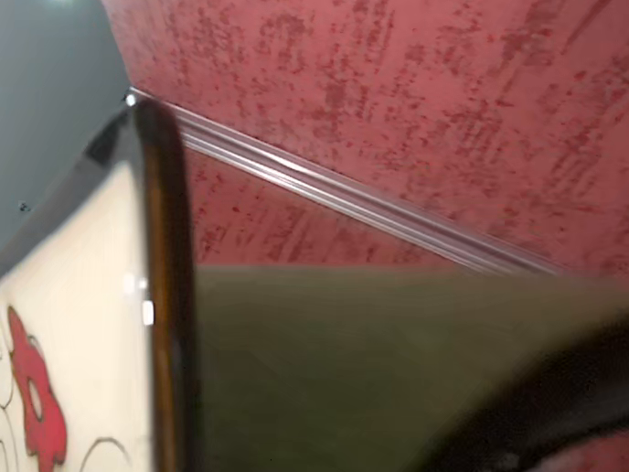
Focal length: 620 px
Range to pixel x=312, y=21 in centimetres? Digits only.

64.3

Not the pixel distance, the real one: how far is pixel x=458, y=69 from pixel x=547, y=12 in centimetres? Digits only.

9.8

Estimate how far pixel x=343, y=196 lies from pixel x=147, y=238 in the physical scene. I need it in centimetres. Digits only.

81.5

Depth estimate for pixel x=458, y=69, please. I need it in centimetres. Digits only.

63.1

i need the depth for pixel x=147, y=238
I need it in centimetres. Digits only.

7.4

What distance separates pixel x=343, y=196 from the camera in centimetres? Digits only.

88.6

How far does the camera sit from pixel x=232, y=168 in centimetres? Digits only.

91.5

